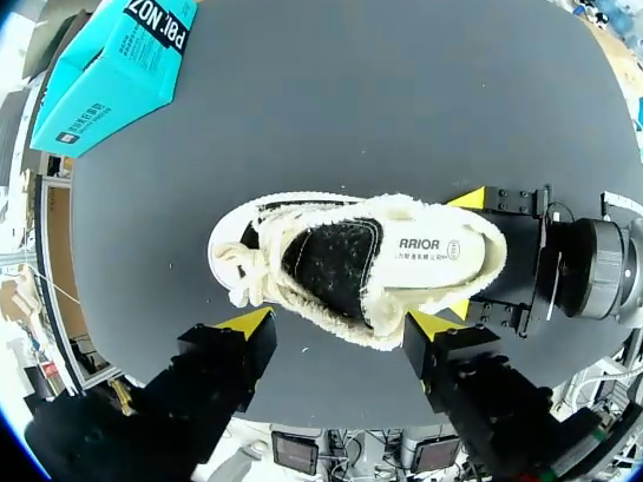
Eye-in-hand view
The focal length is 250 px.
(1) What's the distance from my viewpoint to point column 131, row 163 in centimeters?
Solution: 29 centimeters
(2) how far point column 320, row 409 from point column 384, row 383
(Unit: centimeters)
Solution: 9 centimeters
(3) What's the 3D distance point column 308, row 256 to point column 277, row 405 in centimeters?
Solution: 24 centimeters
(4) Assess if point column 384, row 383 is at a larger distance from the camera than point column 308, row 256.
Solution: yes
(5) point column 212, row 118 further than 60 centimeters from cam
Solution: no
(6) Is point column 277, row 405 less than 10 centimeters from the camera?
Solution: no
(7) Say how far point column 212, row 118 is from point column 368, row 349. (Unit: centimeters)
Solution: 32 centimeters
(8) Distance of point column 320, row 409 from the lens in centimeters?
Solution: 26 centimeters
